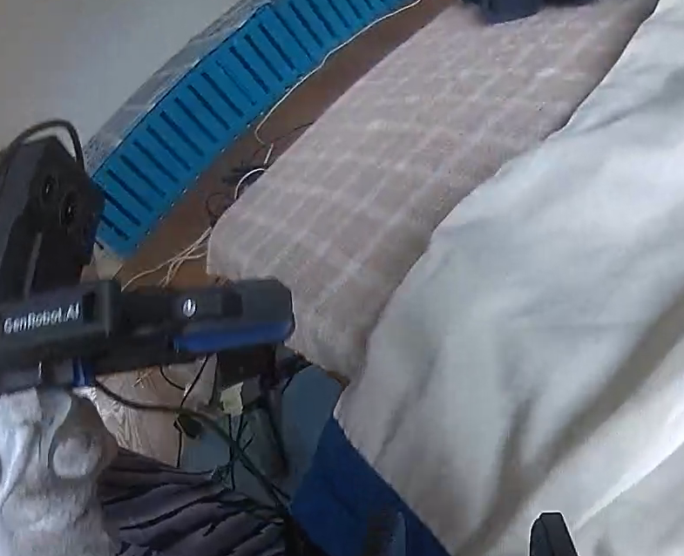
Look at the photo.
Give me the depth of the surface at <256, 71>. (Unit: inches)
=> 64.3 inches
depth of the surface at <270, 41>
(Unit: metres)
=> 1.617 metres
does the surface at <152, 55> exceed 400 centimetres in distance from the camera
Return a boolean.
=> false
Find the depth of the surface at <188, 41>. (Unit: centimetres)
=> 212.8 centimetres
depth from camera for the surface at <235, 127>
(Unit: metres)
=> 1.665 metres
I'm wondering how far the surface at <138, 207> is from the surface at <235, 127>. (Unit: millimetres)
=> 392 millimetres
